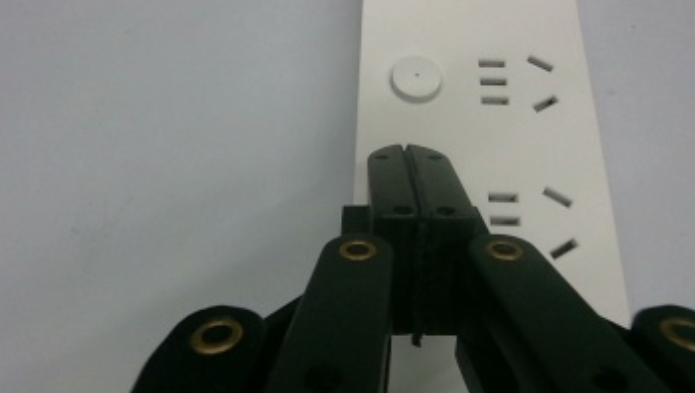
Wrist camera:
power strip visible?
Yes.

